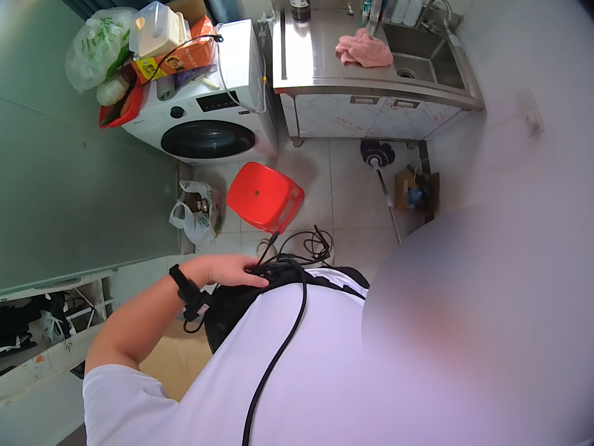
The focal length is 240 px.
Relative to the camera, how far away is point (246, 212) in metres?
1.109

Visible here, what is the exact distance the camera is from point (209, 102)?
0.734m

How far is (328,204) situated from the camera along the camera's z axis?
1416 mm

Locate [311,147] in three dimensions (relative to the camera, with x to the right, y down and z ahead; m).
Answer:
(0.089, -0.458, 1.429)

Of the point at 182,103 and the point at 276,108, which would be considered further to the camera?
the point at 276,108

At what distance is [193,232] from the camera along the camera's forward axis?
1.256m

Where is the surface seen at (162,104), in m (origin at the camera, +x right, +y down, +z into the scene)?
(-0.473, -0.430, 0.692)

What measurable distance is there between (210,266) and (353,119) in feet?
2.996

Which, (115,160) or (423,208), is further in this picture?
(423,208)

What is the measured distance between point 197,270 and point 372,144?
1.286 m

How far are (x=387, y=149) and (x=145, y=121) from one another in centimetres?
130.9

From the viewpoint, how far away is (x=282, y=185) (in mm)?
1075

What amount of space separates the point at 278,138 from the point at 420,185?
884 mm

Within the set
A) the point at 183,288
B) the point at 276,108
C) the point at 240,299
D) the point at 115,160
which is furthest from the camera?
the point at 276,108

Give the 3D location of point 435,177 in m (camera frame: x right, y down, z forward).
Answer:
(0.783, -0.259, 1.189)

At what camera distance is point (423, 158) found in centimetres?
132.0

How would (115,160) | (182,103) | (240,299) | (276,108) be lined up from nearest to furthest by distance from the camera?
(240,299) → (182,103) → (115,160) → (276,108)

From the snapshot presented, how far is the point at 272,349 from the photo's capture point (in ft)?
0.845

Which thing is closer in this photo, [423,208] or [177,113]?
[177,113]

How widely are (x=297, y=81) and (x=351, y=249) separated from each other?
1.002 meters

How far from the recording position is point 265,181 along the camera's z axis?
3.547 ft

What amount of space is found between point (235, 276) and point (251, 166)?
76.7cm

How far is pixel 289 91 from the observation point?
2.536ft
